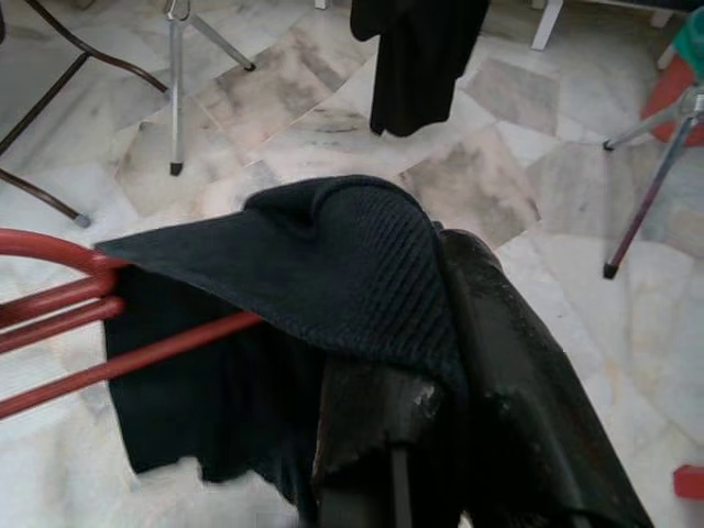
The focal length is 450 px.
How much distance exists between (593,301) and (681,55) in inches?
25.65

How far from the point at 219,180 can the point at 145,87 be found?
1.449 ft

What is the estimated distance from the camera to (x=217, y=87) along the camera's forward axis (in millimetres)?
1300

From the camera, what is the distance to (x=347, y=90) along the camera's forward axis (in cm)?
130.1

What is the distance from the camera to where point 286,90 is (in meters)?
1.297

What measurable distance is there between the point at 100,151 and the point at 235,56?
1.469 feet

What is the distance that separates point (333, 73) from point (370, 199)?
136.8 cm

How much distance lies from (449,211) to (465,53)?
35.3 centimetres

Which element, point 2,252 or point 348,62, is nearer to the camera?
point 2,252

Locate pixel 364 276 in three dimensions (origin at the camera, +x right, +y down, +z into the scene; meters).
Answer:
(0.002, 0.003, 0.067)

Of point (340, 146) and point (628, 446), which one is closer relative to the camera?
point (628, 446)

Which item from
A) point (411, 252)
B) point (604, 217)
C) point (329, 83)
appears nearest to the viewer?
point (411, 252)

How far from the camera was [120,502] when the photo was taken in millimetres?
783

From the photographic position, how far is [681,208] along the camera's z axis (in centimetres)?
110.6

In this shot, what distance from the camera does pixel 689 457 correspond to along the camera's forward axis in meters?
0.825

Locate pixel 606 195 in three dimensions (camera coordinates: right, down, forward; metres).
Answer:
(0.645, -0.158, 1.119)

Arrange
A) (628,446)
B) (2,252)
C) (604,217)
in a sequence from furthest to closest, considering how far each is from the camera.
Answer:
1. (604,217)
2. (628,446)
3. (2,252)

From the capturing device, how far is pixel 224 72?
1.334 meters

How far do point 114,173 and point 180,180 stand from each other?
17.5 cm

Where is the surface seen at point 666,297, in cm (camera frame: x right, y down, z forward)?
(69.8, 8.9, 98.2)

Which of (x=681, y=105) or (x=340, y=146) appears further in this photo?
(x=340, y=146)

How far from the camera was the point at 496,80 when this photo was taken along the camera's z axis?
52.43 inches

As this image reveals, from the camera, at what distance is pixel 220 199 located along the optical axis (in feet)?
3.593
